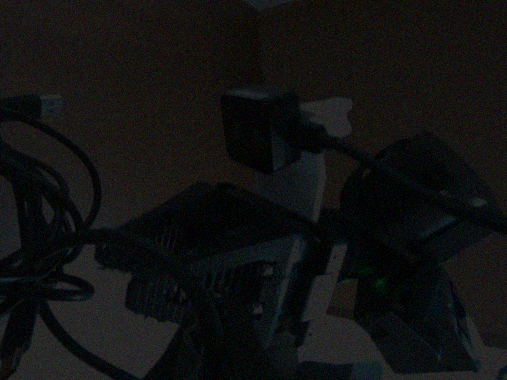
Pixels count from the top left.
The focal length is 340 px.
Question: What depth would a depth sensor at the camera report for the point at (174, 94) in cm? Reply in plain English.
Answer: 54.3 cm or so.

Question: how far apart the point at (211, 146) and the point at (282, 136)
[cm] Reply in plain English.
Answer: Straight line: 48.7 cm.

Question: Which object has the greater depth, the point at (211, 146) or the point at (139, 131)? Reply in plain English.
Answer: I think the point at (211, 146).

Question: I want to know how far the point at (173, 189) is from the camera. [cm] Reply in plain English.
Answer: The point at (173, 189) sits about 54.0 cm away.

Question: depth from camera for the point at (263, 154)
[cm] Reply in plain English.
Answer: Its depth is about 18.6 cm.

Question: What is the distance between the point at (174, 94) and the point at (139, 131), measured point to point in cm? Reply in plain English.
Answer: Around 11.1 cm, point to point.

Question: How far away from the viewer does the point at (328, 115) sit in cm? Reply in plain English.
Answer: It's about 18.5 cm away.

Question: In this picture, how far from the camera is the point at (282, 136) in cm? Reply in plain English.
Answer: About 18.0 cm.

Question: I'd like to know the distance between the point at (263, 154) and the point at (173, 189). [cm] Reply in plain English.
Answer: About 37.8 cm apart.

